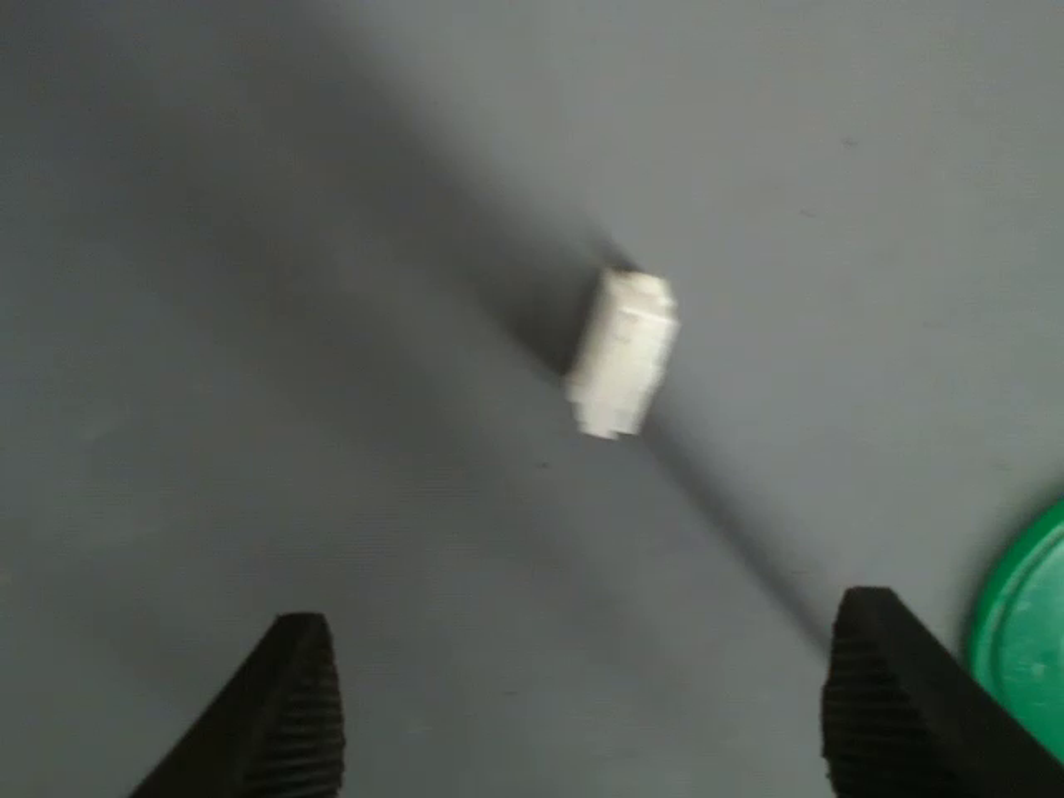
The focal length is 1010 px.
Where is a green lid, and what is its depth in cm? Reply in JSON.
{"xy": [1018, 630], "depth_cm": 21.9}
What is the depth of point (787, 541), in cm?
21.5
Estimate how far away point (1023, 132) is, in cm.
18.6
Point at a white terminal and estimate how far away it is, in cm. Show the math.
Location: (629, 333)
Edge pixels: (595, 436), (650, 274)
Size in the image = √((650 − 595)² + (436 − 274)²) = 171 px
Real size ≈ 3.1 cm
Depth = focal length × real size / size in the image = 1010 × 3.1 / 171 = 18.3 cm
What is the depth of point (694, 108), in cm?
18.4
